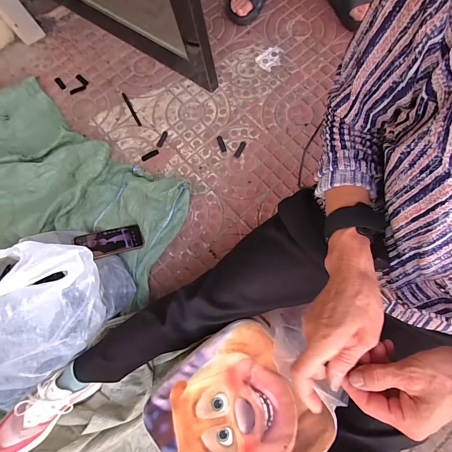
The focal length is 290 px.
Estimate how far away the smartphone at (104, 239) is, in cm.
80.0
